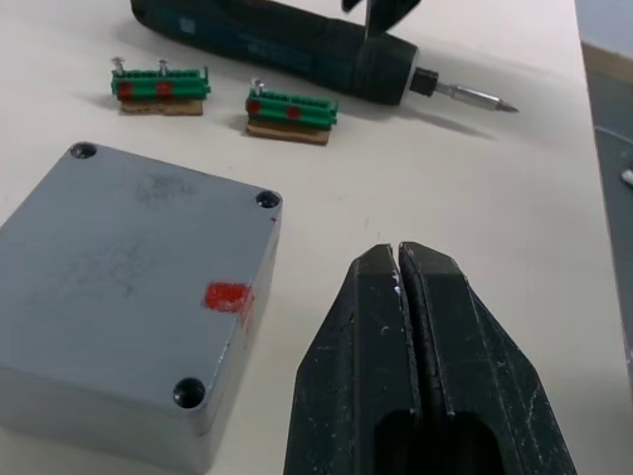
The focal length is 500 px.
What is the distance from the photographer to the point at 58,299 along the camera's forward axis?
0.440ft

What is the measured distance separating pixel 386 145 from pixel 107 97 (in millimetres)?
154

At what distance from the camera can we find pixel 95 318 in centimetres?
13.2

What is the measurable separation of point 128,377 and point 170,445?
30mm

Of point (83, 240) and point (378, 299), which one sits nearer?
point (378, 299)

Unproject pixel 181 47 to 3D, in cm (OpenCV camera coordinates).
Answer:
(-8.3, -11.7, 30.6)

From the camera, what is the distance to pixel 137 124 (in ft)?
0.85

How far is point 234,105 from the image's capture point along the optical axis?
11.03 inches

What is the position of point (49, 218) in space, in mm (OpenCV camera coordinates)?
(-78, -6, 150)

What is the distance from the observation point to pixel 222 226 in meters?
0.16

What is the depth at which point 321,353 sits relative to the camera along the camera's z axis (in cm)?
6.8

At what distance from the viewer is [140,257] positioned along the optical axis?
14.6 centimetres

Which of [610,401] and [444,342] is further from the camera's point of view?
[610,401]

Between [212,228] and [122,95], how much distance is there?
14.2 centimetres

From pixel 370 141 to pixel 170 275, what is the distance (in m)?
0.17

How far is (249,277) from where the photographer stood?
5.76 inches

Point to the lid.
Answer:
(108, 252)

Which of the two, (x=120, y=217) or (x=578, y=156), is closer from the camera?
(x=120, y=217)
